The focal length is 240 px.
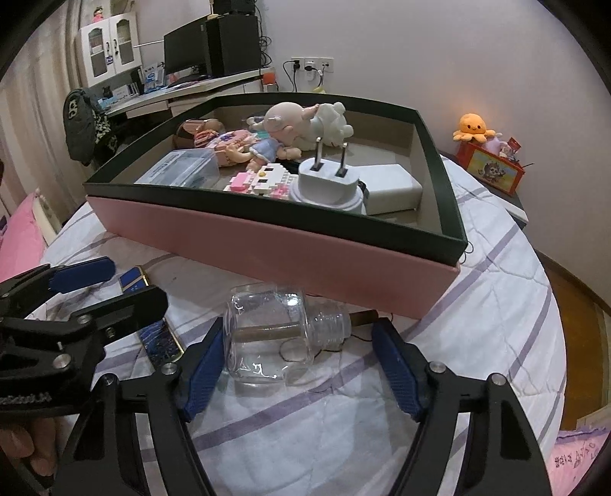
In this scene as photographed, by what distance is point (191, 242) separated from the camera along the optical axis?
13.0 cm

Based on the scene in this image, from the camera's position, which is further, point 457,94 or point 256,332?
point 457,94

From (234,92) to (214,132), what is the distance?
98.6 cm

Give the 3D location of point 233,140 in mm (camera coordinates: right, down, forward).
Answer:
(-66, -117, 199)

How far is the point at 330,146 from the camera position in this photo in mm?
235

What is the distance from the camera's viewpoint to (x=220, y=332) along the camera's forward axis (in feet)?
0.319

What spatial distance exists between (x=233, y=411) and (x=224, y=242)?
0.085 meters

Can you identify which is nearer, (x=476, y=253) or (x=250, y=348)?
(x=250, y=348)

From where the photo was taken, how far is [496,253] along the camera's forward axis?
5.62 inches

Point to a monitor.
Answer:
(186,57)

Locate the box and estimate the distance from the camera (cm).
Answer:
(267,247), 11.0 cm

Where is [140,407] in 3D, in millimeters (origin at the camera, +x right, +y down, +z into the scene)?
(-56, 51, 56)

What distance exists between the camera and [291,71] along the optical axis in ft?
3.291

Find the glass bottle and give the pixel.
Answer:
(282, 336)

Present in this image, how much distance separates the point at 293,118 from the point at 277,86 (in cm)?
131.6

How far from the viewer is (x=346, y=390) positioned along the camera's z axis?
0.096 meters

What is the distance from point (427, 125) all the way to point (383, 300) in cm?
125.3

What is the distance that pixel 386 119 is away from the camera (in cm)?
23.0

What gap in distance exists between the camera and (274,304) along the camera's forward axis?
0.105 metres

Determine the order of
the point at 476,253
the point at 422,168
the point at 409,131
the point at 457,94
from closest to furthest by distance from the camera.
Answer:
the point at 476,253 → the point at 422,168 → the point at 409,131 → the point at 457,94
